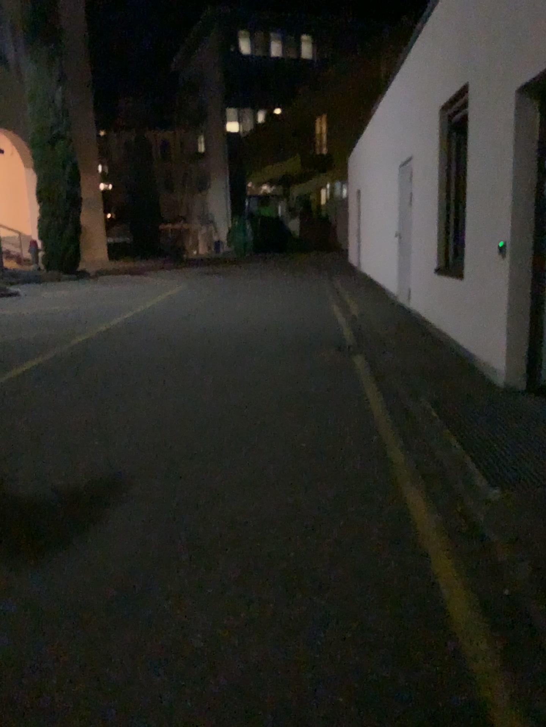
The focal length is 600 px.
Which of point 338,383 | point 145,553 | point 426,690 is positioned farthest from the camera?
point 338,383

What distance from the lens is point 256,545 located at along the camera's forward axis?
2592 millimetres

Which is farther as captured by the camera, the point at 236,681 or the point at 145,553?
the point at 145,553

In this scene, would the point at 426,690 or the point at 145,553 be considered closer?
the point at 426,690

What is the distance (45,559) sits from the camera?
2.49 metres

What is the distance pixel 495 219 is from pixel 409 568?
2985mm

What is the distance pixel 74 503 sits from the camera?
9.82 feet

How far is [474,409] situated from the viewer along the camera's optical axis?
4137 mm

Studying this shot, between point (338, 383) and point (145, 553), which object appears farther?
point (338, 383)

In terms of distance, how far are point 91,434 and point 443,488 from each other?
2.25 meters

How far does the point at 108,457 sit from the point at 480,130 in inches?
144

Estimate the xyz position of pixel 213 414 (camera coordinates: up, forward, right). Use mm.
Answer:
(-425, 4285, -420)

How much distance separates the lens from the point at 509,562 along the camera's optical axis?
7.84 ft

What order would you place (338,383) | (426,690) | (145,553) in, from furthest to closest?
(338,383)
(145,553)
(426,690)

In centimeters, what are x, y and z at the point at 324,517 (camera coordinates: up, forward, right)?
(-77, 284, 25)

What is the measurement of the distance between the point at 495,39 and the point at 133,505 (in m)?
4.08

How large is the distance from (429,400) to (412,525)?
71.8 inches

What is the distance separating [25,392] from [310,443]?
2.50 m

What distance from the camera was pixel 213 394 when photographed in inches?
186

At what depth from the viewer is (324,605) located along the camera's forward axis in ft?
7.17

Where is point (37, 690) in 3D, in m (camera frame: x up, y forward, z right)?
(-1.00, 1.78, -0.70)

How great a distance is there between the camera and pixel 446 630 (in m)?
2.05

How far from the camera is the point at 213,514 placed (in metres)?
2.87
